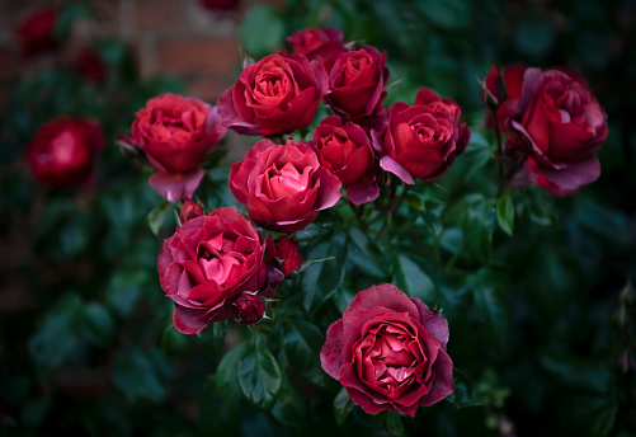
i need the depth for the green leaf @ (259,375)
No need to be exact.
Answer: 0.45 m
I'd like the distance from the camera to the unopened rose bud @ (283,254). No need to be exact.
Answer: 0.43 m
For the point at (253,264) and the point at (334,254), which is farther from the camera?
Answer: the point at (334,254)
